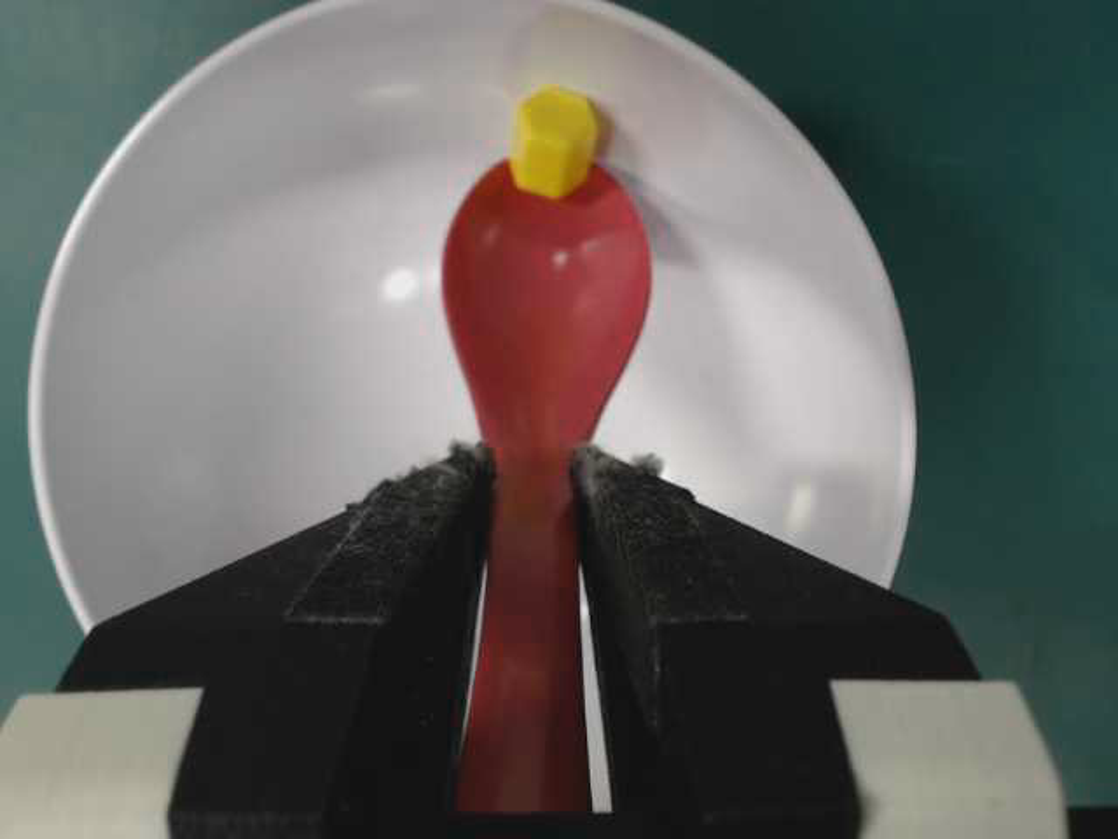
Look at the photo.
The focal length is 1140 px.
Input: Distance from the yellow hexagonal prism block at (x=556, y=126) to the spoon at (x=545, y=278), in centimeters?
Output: 2.8
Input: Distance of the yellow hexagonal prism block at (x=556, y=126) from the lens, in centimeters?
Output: 19.8
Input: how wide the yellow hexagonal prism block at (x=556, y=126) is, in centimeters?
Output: 1.4
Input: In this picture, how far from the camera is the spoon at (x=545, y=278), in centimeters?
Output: 19.1
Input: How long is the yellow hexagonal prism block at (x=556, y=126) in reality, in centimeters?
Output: 2.0
